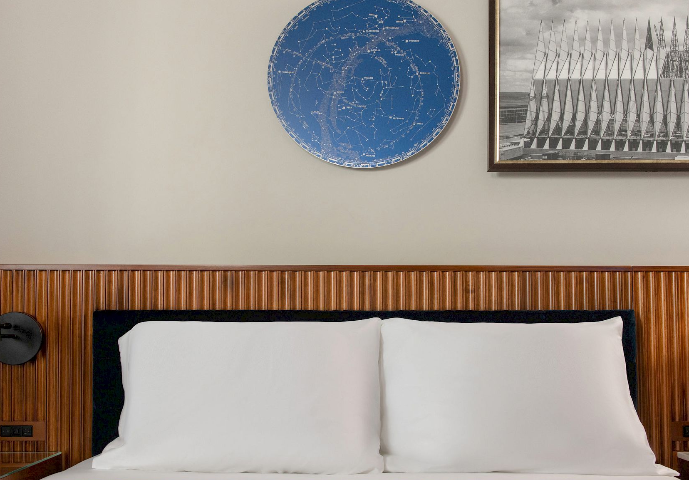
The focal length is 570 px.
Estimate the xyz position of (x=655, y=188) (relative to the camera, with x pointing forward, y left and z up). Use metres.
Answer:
(2.15, -1.17, 0.19)

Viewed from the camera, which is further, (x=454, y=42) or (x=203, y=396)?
(x=454, y=42)

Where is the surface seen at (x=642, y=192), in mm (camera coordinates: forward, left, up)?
(2149, -1125, 180)

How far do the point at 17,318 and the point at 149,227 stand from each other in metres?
0.57

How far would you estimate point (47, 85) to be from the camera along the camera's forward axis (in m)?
2.17

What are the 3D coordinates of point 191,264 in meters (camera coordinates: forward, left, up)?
(2.14, 0.57, -0.09)

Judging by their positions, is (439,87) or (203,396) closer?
(203,396)

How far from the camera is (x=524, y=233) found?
2.14 meters

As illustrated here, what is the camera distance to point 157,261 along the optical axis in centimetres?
214

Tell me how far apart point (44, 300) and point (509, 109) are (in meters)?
1.87

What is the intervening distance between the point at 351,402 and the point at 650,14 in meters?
1.80

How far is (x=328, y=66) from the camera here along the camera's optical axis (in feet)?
7.08

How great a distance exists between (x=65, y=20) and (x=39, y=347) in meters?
1.24

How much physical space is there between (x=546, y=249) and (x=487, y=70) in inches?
28.2

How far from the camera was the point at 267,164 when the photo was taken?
7.10ft

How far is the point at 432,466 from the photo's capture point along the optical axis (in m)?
1.66

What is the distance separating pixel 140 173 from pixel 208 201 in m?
0.28

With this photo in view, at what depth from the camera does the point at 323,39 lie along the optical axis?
2.16m

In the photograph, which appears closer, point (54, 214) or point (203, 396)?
point (203, 396)

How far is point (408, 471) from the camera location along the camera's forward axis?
5.51 feet

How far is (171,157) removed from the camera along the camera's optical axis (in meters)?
2.16
